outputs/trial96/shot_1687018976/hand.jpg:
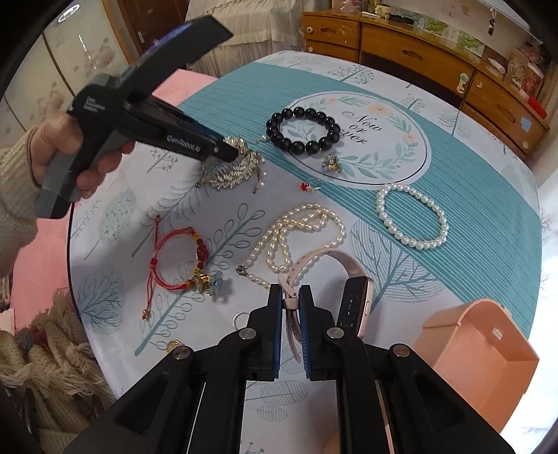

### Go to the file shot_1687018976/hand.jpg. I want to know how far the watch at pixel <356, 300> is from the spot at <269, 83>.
Around 37.5 cm

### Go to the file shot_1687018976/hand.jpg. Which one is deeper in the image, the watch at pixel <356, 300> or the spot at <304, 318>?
The watch at pixel <356, 300>

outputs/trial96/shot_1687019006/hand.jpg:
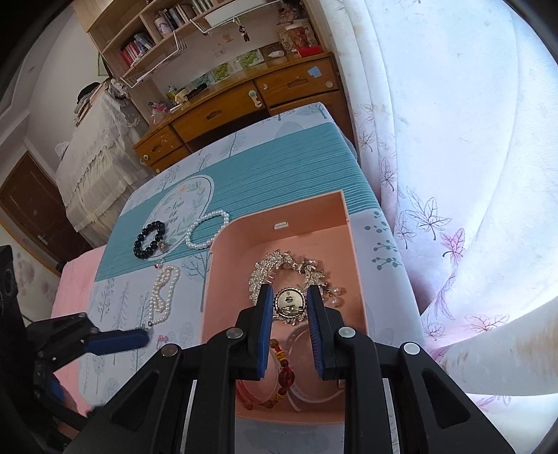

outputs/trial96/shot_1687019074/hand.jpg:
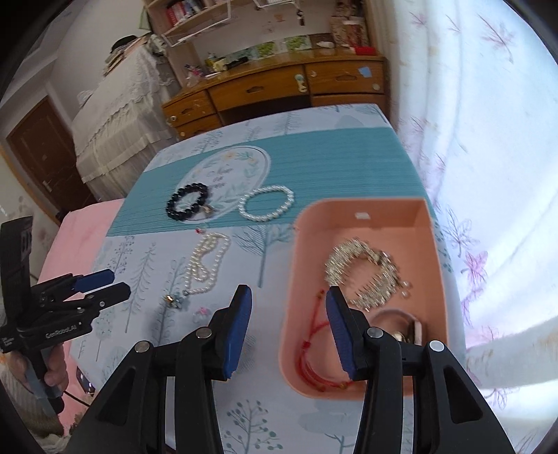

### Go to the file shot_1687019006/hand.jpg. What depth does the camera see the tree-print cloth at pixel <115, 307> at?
Around 29.3 cm

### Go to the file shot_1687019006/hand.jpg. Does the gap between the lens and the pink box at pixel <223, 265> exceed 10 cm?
Yes

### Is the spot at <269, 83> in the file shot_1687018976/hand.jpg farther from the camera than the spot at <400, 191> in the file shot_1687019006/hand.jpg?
No

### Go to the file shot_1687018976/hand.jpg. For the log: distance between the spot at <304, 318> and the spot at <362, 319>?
Around 3.7 cm

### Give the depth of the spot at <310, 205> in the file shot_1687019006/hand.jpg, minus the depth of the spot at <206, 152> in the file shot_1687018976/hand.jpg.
4.8 cm

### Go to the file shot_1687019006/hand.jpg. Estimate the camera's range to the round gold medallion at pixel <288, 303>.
Around 12.5 cm

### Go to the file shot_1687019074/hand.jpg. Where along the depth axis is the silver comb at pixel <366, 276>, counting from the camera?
Around 19.6 cm

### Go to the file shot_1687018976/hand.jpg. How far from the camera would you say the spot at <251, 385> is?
Around 13.4 cm

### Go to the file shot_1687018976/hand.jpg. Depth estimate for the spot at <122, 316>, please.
Around 16.4 cm

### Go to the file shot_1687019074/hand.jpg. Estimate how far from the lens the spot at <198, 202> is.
Around 32.5 cm

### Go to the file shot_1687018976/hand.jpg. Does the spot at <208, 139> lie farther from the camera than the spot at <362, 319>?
Yes

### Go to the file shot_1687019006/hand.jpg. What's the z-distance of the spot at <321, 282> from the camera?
Around 18.5 cm

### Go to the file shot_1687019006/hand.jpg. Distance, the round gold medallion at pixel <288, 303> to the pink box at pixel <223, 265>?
Around 10.1 cm

